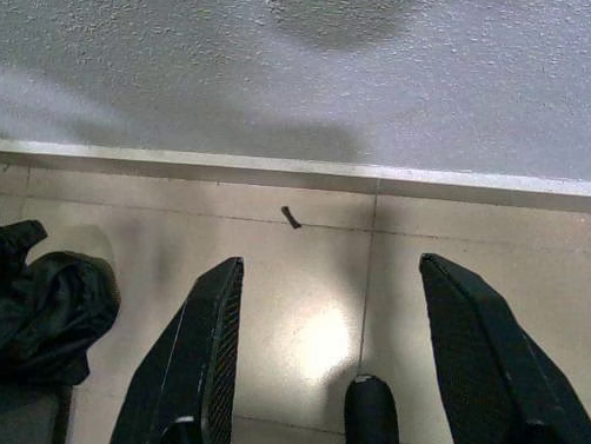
Could you estimate how far the clothes located at (11, 311) is from the camera in centimeters? Round it.
69 centimeters
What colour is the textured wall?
The textured wall is grey.
Which has the larger depth value, the spot at (544, 78) or the spot at (8, 230)?
the spot at (8, 230)
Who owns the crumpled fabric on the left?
Can't tell from the photo.
the depth at the spot at (72, 37) in centimeters? Round it.
35 centimeters
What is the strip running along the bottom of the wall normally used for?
It is a skirting board, normally used to cover the joint between wall and floor and protect the wall from knocks.
Where along the depth axis is the spot at (556, 190), counting from the camera in centimeters? Round it.
60 centimeters
